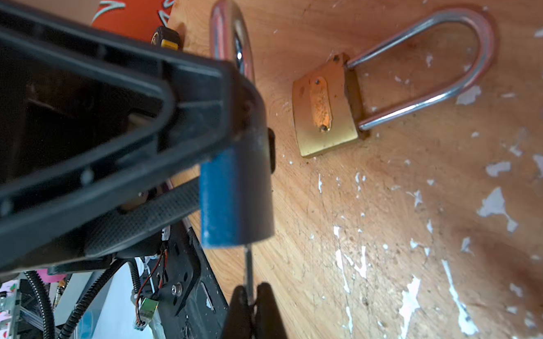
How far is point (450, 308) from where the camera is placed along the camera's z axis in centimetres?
14.1

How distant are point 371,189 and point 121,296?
1.536ft

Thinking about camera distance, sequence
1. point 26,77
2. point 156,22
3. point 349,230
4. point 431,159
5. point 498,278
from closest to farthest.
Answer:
point 26,77, point 498,278, point 431,159, point 349,230, point 156,22

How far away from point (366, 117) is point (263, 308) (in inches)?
5.23

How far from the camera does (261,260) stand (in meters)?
0.236

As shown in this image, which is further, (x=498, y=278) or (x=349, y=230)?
(x=349, y=230)

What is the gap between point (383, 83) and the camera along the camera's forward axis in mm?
172

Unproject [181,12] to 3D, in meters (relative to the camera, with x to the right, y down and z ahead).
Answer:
(-0.148, -0.242, 0.422)

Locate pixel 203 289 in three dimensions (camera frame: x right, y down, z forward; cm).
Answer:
(-7.2, 11.4, 29.5)

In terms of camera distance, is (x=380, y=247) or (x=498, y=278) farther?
(x=380, y=247)

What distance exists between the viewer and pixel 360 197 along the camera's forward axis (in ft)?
0.581

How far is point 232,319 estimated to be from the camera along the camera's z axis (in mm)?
80

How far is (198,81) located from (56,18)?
0.118 ft

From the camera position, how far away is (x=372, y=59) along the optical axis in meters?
0.178

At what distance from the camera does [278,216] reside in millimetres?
226

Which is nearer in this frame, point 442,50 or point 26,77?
point 26,77

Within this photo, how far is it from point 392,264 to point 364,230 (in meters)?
0.022

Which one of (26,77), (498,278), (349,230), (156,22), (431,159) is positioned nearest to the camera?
(26,77)

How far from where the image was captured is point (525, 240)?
12.4 centimetres

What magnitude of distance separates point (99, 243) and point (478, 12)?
198 millimetres

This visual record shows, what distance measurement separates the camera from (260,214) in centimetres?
5.7

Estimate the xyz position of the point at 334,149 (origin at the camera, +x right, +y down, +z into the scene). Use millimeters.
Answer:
(41, -13, 185)

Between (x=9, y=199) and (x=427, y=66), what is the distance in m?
0.181
